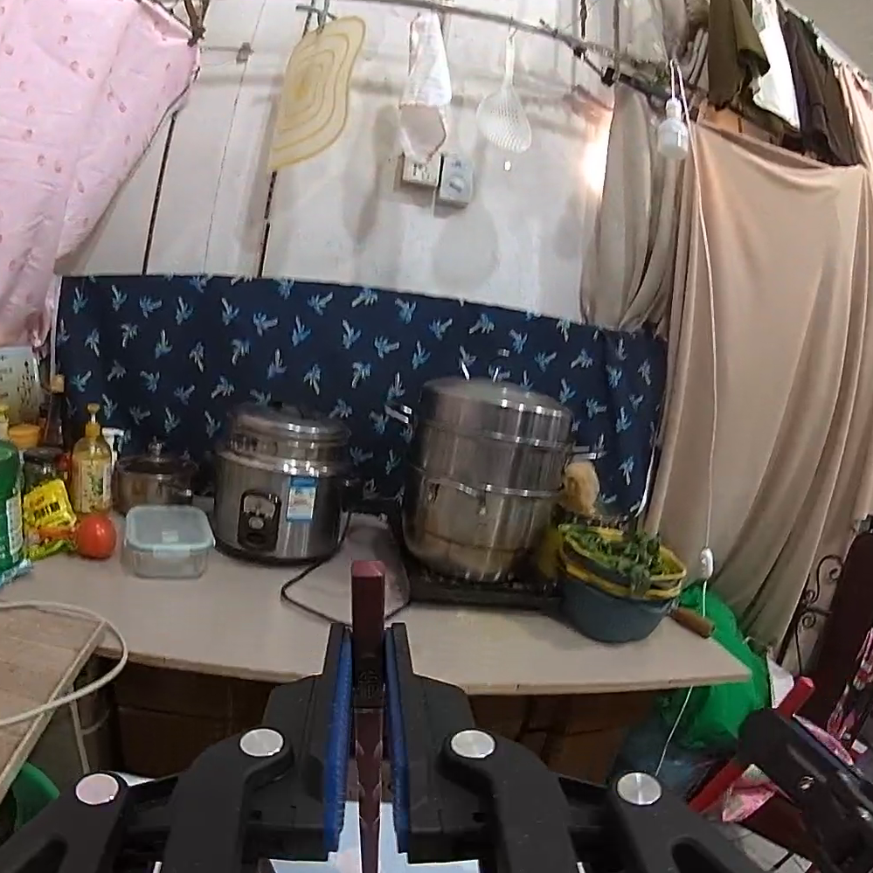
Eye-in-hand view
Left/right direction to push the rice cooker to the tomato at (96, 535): left.
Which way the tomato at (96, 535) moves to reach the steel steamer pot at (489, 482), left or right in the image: right.
